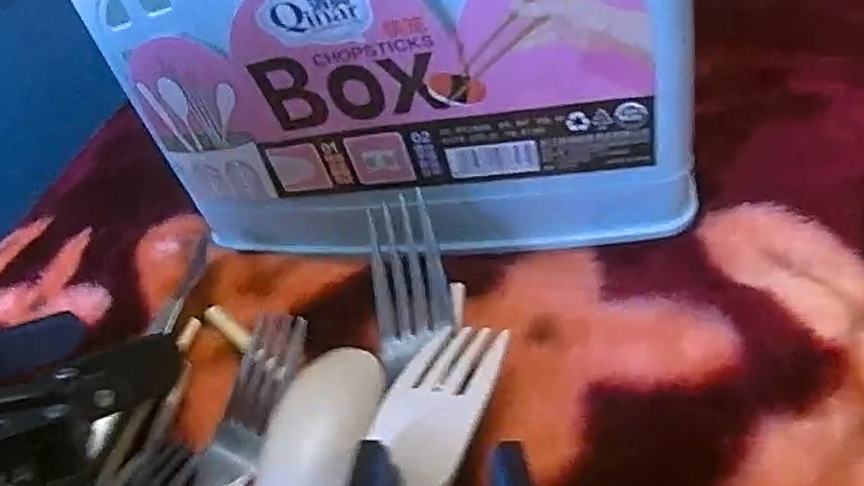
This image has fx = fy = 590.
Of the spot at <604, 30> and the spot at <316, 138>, the spot at <604, 30> is higher.
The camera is 12.5 cm above the table.
